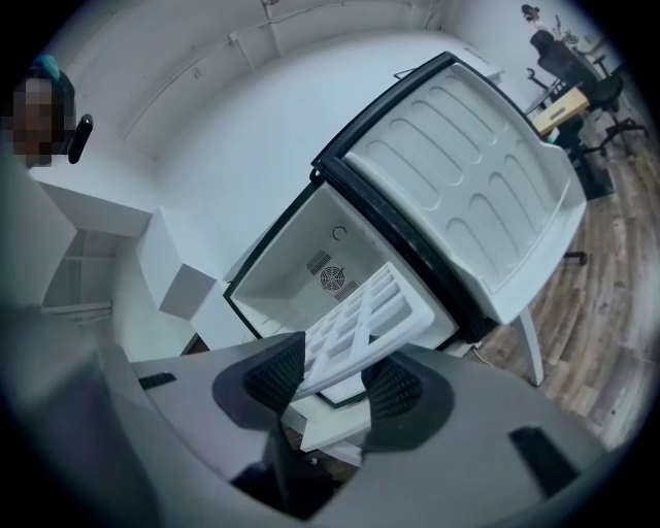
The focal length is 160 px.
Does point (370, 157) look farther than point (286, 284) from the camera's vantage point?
No

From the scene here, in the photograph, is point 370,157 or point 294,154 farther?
point 294,154

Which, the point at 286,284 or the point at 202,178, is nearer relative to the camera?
the point at 286,284

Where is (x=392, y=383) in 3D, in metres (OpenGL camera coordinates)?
(0.035, -0.069, -0.071)

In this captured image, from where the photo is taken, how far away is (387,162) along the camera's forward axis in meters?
0.209

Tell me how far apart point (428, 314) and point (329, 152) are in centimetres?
25.8

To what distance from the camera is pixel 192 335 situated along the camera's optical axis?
0.775 m

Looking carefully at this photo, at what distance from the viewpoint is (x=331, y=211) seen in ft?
1.297

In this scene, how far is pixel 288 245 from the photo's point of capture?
379 millimetres

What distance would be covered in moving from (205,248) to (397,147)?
3.298 feet

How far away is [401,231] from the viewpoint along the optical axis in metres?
0.212

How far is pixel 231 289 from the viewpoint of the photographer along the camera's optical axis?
1.184 feet

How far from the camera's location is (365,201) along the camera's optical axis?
0.220 m

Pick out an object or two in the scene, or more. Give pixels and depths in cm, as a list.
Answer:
- round fan vent [333, 275]: 50.5 cm

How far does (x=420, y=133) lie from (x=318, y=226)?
0.307 m

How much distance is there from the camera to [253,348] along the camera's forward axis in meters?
0.076

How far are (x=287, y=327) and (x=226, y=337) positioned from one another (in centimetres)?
57.6

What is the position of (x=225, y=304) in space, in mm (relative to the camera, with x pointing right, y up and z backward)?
(-549, -229, -712)
